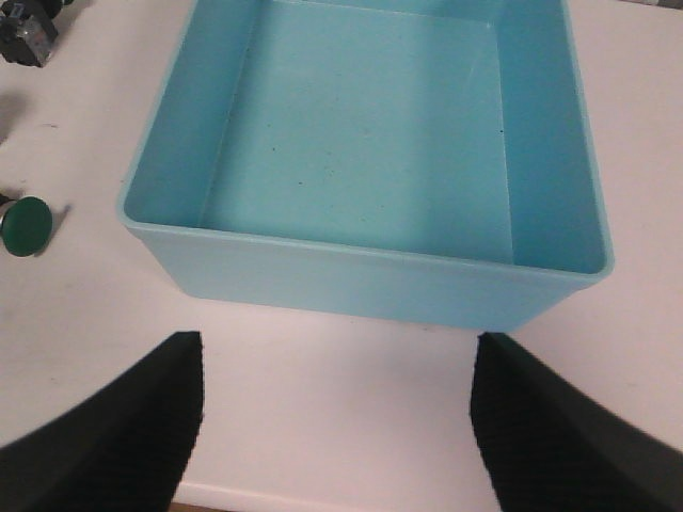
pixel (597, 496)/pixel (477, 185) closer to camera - pixel (597, 496)
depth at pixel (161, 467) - 93 mm
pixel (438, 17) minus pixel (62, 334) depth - 154 mm
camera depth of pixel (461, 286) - 264 mm
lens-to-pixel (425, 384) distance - 316 mm
